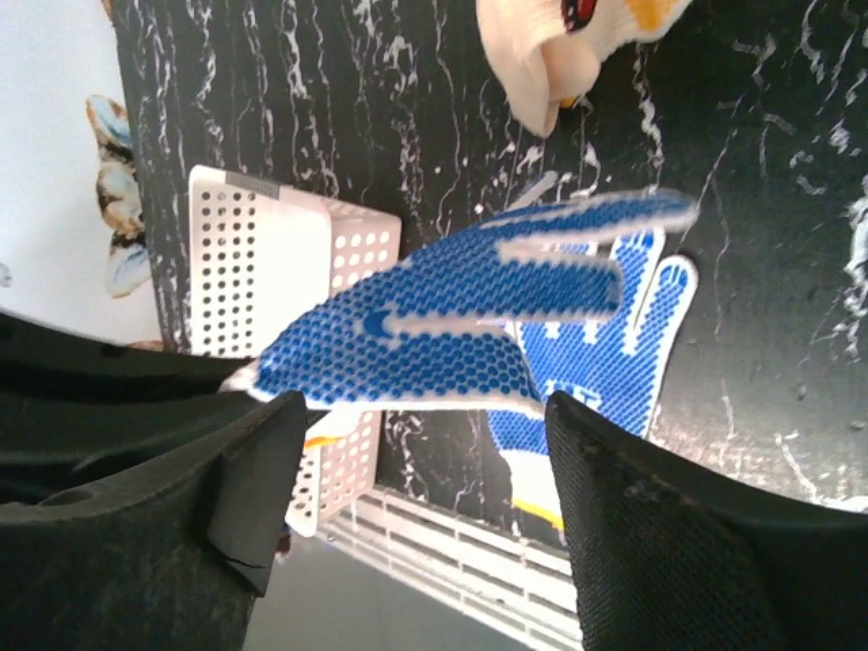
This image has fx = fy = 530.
Operator: In which direction and by how much should the end effector translate sideways to align with the blue-dotted glove @ (408, 339) (mm)? Digits only. Positive means right.
Robot: -6
Operator: Horizontally speaking, is the cream knit red-cuffed glove @ (547, 46) right of the tool tip? Yes or no?
Robot: yes
Operator: Given the gripper's current pointing direction, how far ahead of the fingertips is the cream knit red-cuffed glove @ (547, 46) (mm)? Digits only.
Robot: 199
Operator: Along the approach axis only, how far from the fingertips to the blue-dotted glove @ (408, 339) (mm)? Digits only.
Robot: 30
